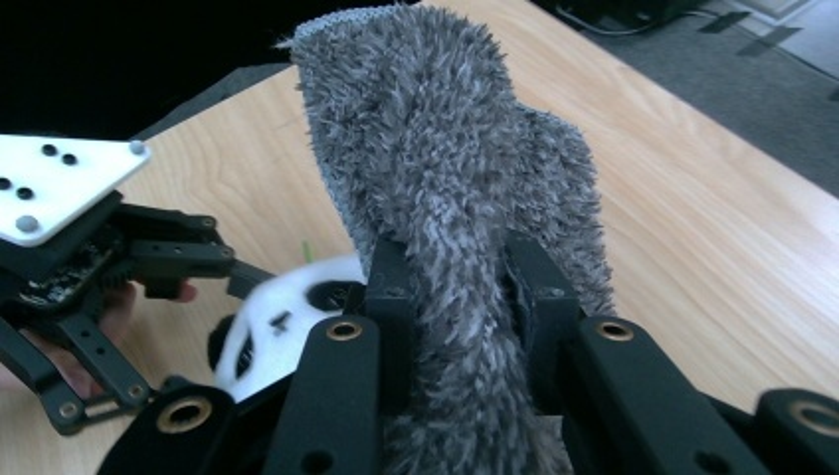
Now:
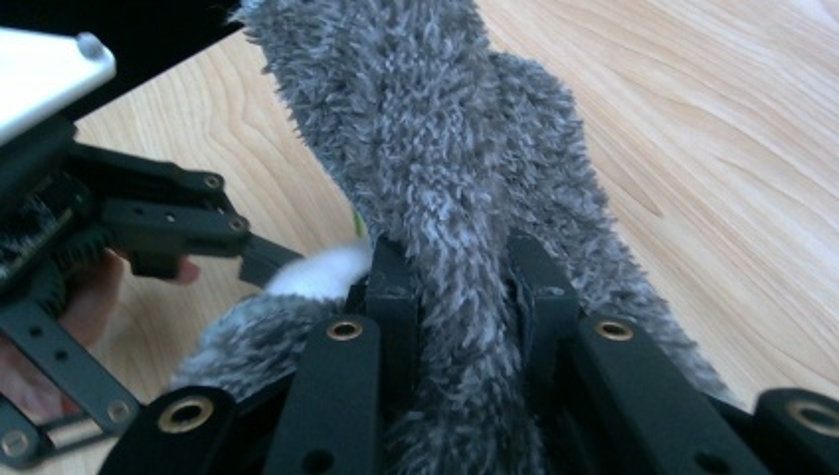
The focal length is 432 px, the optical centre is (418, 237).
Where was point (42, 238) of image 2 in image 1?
[93, 268]
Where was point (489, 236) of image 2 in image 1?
moved
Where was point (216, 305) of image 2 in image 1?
[198, 329]
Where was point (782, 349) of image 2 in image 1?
hidden
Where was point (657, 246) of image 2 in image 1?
hidden
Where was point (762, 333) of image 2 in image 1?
hidden
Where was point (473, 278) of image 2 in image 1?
moved
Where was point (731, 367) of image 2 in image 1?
hidden
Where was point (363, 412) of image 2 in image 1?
on the gripper
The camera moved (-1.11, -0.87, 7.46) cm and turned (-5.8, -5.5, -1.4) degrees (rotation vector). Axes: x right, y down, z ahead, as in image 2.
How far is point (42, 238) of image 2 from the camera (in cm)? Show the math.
Same point in image 1: (93, 268)
Lens distortion: small
With the camera's turn undone = (93, 268) rotated by (5.8, 5.5, 1.4) degrees = (154, 217)
Parallax in x = 154 - 42 = 112 px
Pixels from centre = 154 - 418 = -264 px
Depth = (focal length * move right - pixels from centre * move ahead) / parallax = (432 * (-1.11) - (-264) * 7.46) / 112 = (-479.52 - (-1969.44)) / 112 = 1489.92 / 112 = 13.3 cm
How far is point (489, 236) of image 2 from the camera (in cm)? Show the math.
Same point in image 1: it moved, so can't triangulate
Depth: about 8.5 cm
